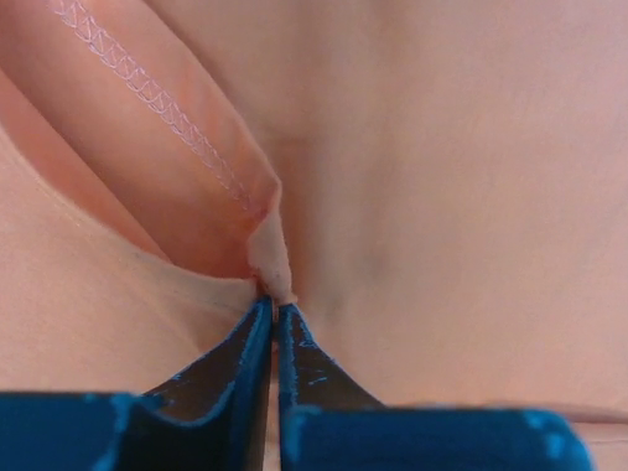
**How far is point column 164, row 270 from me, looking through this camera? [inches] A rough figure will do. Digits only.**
6

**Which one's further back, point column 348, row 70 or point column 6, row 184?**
point column 348, row 70

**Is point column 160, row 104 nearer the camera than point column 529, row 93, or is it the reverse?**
point column 160, row 104

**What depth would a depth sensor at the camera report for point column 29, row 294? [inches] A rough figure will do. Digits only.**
5

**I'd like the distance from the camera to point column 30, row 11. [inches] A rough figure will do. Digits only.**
5

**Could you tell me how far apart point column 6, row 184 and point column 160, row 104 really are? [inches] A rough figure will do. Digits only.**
2

